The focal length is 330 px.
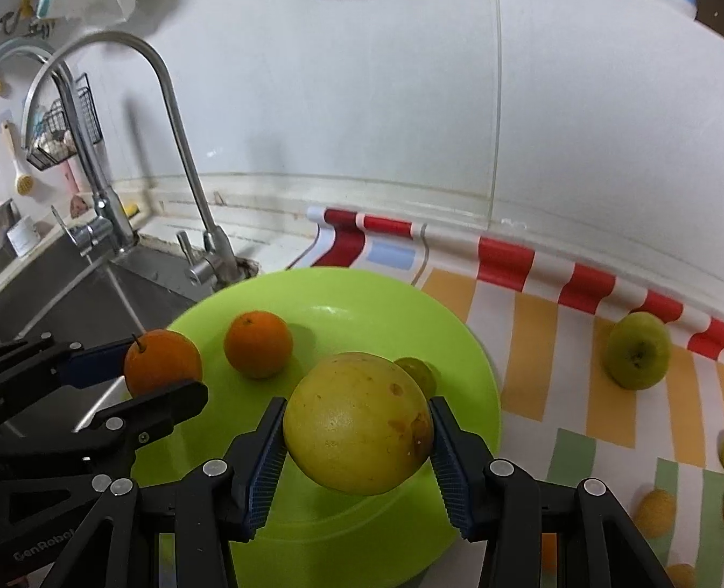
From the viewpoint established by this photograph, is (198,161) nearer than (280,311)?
No

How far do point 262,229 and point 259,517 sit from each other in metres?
0.324

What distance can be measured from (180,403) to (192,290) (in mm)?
222

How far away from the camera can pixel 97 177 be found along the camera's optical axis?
340 millimetres

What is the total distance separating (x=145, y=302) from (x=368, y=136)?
28.5 cm

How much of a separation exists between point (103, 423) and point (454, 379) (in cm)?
16.5

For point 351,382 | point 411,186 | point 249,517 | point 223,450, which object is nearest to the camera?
point 249,517

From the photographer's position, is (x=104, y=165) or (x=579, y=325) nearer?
(x=579, y=325)

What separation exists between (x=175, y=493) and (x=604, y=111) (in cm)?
28.1

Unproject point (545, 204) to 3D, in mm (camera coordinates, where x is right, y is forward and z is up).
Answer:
(135, 213, 68)

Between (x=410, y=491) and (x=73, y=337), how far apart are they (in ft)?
1.322

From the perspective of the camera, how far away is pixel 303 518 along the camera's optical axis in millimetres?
125

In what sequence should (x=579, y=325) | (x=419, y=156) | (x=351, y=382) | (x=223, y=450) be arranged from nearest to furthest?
(x=351, y=382) < (x=223, y=450) < (x=579, y=325) < (x=419, y=156)

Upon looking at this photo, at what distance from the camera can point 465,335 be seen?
0.187 m

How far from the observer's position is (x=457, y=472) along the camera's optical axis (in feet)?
0.242

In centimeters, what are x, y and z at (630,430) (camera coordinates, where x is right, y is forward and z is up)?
(16.4, 13.9, -7.9)

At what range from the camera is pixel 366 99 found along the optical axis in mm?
228

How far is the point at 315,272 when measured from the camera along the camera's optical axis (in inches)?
9.62

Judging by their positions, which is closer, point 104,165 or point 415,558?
point 415,558

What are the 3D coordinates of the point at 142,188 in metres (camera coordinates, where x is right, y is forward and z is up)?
(-0.376, 0.461, 0.189)

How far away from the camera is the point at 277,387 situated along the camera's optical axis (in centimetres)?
18.5

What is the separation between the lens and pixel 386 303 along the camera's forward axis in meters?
0.221

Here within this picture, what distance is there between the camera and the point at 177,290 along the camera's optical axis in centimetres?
31.3
